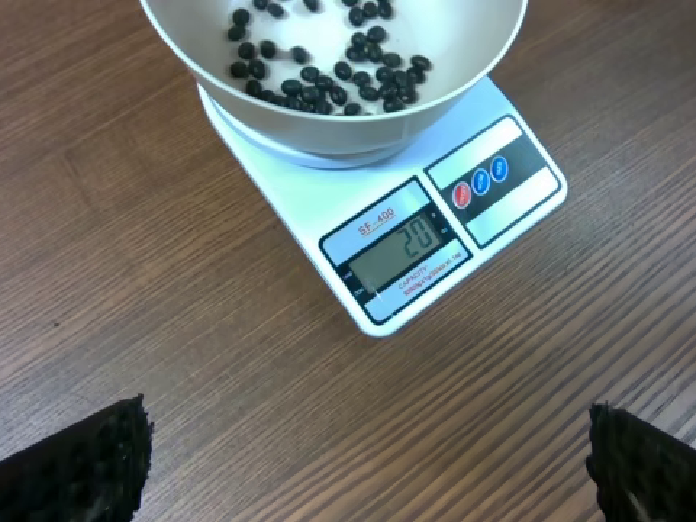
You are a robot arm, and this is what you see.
depth of the spot at 38,416
Give it in inches. A rough figure will do. Answer: 10in
depth of the spot at 324,286
Give it in inches. A rough figure will do. Answer: 10in
depth of the spot at 79,319
Give it in inches. A rough figure will do. Answer: 10in
